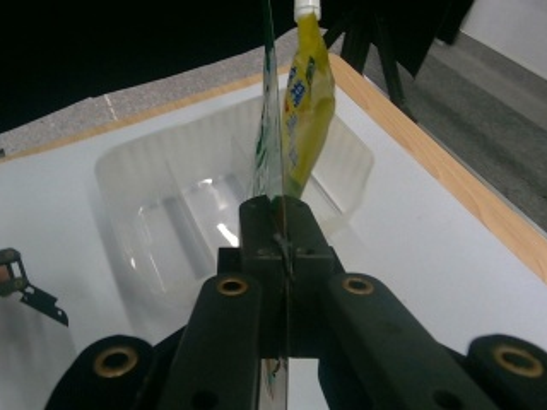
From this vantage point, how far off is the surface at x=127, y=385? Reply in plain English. Along the camera's viewing axis, the surface at x=127, y=385 is 50 millimeters out.
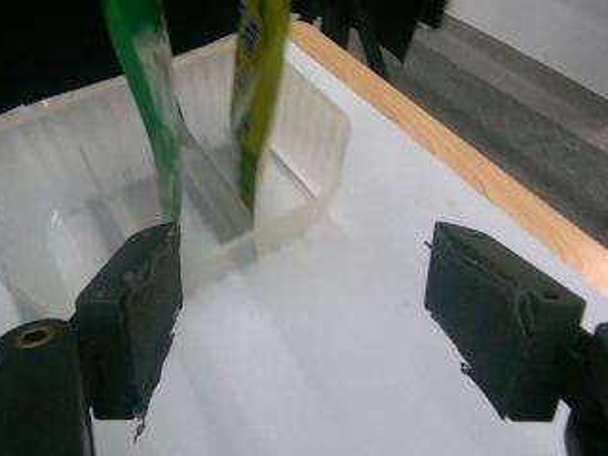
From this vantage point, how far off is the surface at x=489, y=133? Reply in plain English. Along the camera's viewing axis, the surface at x=489, y=133 is 1414 millimeters out.
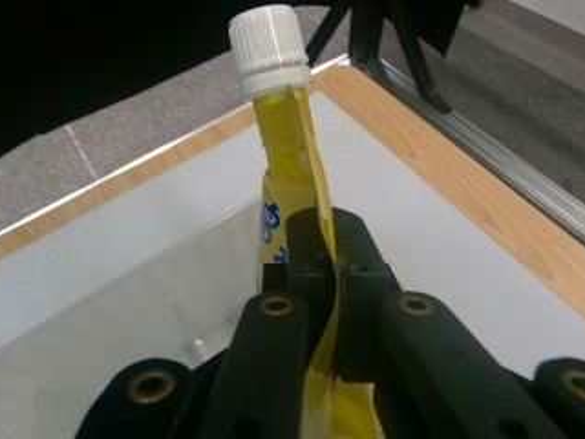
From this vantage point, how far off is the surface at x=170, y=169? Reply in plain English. Along the camera's viewing axis, the surface at x=170, y=169 is 347 millimeters out.
